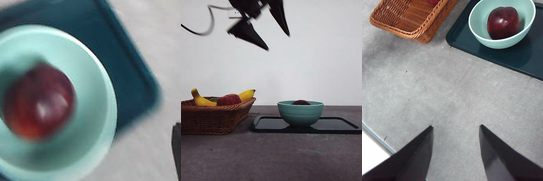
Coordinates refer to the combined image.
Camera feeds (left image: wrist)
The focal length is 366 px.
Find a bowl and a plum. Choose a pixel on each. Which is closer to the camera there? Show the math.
Bowl: pixel (99, 88), depth: about 32.6 cm
Plum: pixel (40, 101), depth: about 29.3 cm
Comparison: 29.3 < 32.6
Answer: plum
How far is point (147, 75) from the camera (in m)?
0.401
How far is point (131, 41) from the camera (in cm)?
41.1
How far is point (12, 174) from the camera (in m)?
0.273
